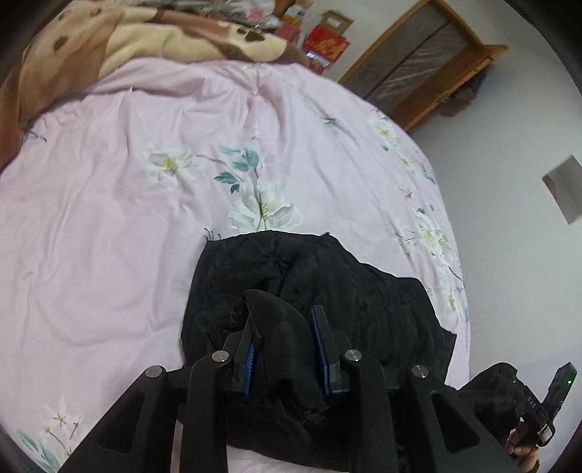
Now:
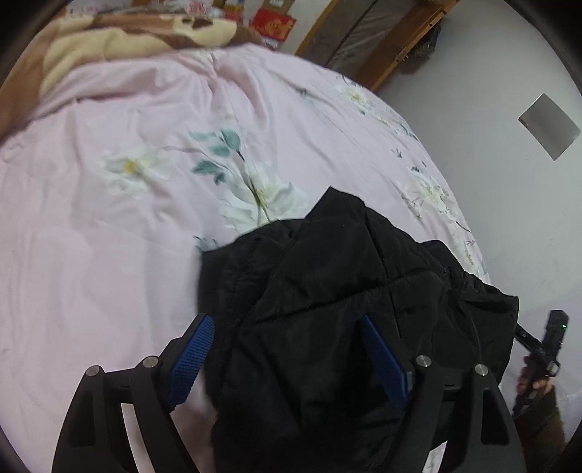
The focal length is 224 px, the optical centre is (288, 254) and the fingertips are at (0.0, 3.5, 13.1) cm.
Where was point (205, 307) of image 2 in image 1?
[197, 277]
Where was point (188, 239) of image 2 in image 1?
[200, 229]
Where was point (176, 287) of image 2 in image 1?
[182, 261]
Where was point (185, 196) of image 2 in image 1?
[204, 197]
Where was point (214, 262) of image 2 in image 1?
[212, 248]
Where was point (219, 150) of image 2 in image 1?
[239, 165]
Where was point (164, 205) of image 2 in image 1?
[188, 200]
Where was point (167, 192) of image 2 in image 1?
[192, 191]
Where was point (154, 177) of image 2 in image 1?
[184, 176]
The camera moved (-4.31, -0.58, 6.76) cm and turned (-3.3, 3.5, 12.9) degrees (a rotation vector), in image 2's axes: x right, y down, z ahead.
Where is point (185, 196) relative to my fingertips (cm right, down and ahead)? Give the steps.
Match in image 1: (204, 197)
Lens distortion: too large to triangulate
Estimated depth ≈ 22.1 cm
Right of the camera ≈ -11.3 cm
Down from the camera ≈ -6.3 cm
From the fingertips = (right, down, depth) - fingertips = (-11.3, -6.3, 22.1) - (0.0, 3.5, 13.1) = (-11.3, -9.8, 9.0) cm
Would the fingertips close on that exact spot? no
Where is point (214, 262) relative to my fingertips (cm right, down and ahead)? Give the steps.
Match in image 1: (212, 248)
Lens distortion: small
Corrected for the turn = (212, 248) rotated by (3.3, -3.5, -12.9) degrees = (196, 254)
Parallax in x = 196 - 214 = -18 px
Pixels from centre = 196 - 288 = -92 px
Depth = (focal length * move right - pixels from centre * move ahead) / parallax = (224 * (-4.31) - (-92) * 6.76) / (-18) = (-965.44 - (-621.92)) / (-18) = -343.52 / (-18) = 19.1 cm
Right of the camera ≈ -6.6 cm
Down from the camera ≈ 0.7 cm
From the fingertips = (right, down, depth) - fingertips = (-6.6, 0.7, 19.1) - (0.0, 3.5, 13.1) = (-6.6, -2.8, 6.0) cm
Would the fingertips close on that exact spot? no
